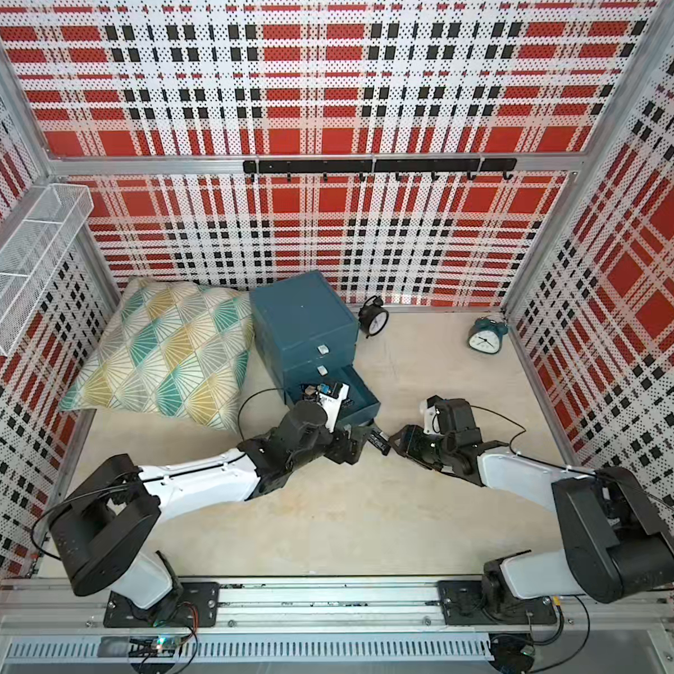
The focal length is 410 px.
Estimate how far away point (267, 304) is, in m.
0.95
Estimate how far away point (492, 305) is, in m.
1.27
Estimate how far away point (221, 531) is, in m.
0.84
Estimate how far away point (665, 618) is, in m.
0.75
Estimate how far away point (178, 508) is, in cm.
49.5
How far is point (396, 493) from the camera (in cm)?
88.9
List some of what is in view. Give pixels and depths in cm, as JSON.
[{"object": "teal bottom drawer", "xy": [360, 401], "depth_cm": 102.2}, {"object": "teal drawer cabinet", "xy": [306, 335], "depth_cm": 87.4}, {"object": "teal alarm clock", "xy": [486, 335], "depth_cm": 110.4}, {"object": "patterned green yellow pillow", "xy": [174, 347], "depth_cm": 94.4}, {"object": "aluminium base rail", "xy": [631, 632], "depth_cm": 77.7}, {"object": "black alarm clock", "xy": [373, 317], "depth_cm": 112.1}]
